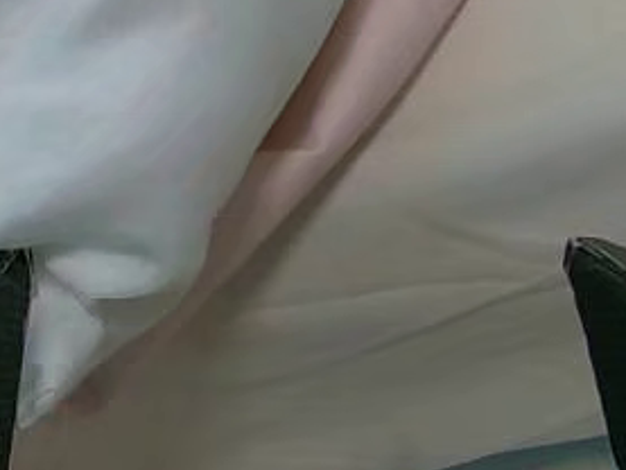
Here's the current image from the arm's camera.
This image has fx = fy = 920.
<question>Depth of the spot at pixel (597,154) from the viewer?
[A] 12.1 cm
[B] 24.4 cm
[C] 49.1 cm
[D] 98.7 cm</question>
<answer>B</answer>
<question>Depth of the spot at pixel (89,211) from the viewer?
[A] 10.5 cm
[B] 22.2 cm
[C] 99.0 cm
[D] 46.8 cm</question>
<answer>A</answer>
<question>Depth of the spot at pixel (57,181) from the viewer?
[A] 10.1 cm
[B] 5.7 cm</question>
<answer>A</answer>
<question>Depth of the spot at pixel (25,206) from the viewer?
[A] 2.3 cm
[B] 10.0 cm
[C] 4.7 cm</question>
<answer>B</answer>
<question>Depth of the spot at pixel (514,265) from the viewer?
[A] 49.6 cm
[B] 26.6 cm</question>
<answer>B</answer>
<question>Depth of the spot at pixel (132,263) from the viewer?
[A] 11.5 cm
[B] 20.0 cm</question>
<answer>A</answer>
